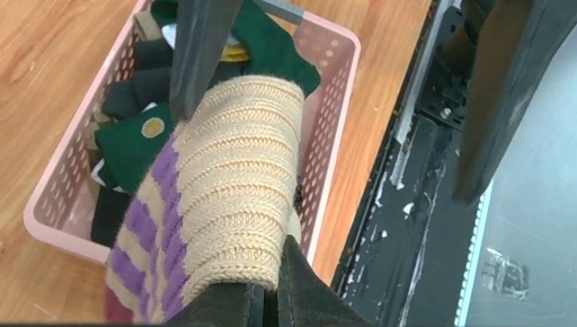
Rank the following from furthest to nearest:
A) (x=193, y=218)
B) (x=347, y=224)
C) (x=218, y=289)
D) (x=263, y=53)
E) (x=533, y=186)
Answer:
(x=533, y=186), (x=347, y=224), (x=263, y=53), (x=193, y=218), (x=218, y=289)

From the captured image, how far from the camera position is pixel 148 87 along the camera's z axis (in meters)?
0.391

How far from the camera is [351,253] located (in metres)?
0.488

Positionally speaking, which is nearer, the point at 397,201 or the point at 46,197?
the point at 46,197

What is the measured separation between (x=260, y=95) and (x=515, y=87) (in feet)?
0.219

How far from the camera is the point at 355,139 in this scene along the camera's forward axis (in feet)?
1.795

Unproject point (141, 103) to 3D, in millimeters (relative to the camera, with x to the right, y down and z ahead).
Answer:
(-118, -48, 389)

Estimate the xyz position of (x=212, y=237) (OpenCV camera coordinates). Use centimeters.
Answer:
(-1.8, 1.7, 11.2)

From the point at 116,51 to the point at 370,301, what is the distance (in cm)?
32.4

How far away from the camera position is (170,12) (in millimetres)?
425

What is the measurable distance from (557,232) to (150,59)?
1.624ft

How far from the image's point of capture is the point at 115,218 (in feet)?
1.249

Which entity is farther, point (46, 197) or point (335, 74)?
point (335, 74)

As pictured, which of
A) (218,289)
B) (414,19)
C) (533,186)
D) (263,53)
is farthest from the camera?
(414,19)

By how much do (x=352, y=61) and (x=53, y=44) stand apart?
11.75 inches

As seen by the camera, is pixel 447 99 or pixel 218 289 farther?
pixel 447 99

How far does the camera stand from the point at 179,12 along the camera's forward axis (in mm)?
129

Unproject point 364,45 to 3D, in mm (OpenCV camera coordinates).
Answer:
(94, -146, 614)

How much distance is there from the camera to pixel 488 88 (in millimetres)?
134

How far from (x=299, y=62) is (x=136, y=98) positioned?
160 mm

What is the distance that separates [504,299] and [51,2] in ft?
1.864

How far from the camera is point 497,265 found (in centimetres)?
53.0

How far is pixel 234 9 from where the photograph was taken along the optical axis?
15.5 centimetres
